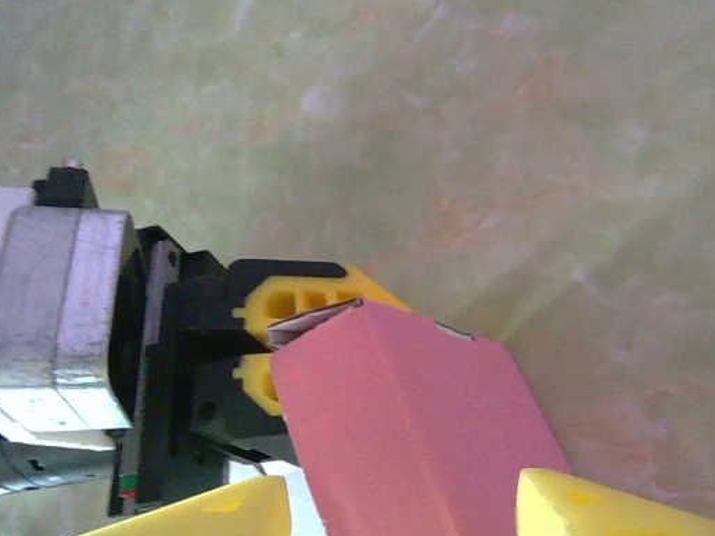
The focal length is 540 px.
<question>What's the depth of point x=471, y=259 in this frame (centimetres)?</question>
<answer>About 25 cm</answer>
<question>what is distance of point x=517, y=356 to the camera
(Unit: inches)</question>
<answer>About 9 in</answer>
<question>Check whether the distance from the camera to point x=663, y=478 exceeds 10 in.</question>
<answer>No</answer>
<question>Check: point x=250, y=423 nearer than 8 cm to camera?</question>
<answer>No</answer>
